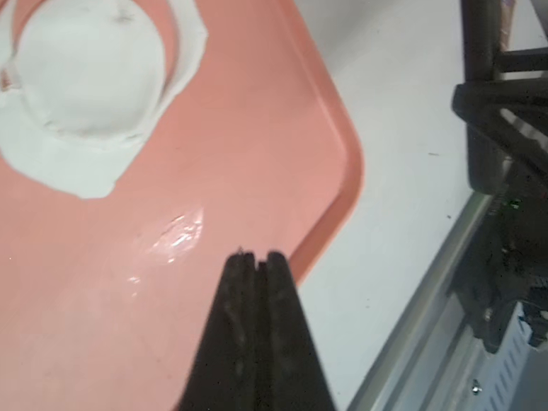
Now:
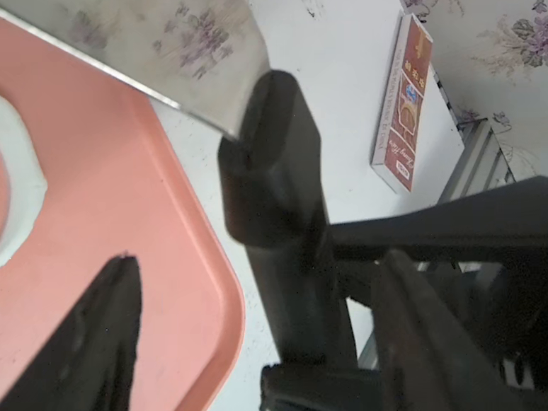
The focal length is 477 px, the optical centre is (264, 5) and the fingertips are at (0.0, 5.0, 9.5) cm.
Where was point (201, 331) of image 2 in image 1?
[327, 172]
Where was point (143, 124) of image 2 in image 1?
out of view
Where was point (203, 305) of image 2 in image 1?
[328, 152]
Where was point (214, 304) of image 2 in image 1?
[338, 153]
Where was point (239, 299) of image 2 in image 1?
[359, 152]
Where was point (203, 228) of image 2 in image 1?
[328, 88]
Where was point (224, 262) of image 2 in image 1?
[346, 119]
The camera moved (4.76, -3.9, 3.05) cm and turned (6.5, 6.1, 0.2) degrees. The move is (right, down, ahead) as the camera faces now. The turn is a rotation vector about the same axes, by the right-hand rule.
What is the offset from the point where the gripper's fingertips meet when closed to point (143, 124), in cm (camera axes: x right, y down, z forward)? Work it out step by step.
Match in image 1: out of view, so can't triangulate
Depth by eye ~ 29.4 cm
Right of the camera ~ -7.5 cm
Down from the camera ~ 6.9 cm
From the fingertips = (right, down, depth) - fingertips = (-7.5, 6.9, 29.4) - (0.0, 5.0, 9.5) = (-7.5, 1.9, 19.9) cm
Would the fingertips close on that exact spot? no
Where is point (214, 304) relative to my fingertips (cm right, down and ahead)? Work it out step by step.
Match in image 1: (338, 153)
Lens distortion: small, but non-square pixels can throw off triangulation
Depth by eye ~ 29.5 cm
Right of the camera ~ -3.1 cm
Down from the camera ~ 17.4 cm
From the fingertips = (right, down, depth) - fingertips = (-3.1, 17.4, 29.5) - (0.0, 5.0, 9.5) = (-3.1, 12.4, 20.0) cm
Would the fingertips close on that exact spot? no
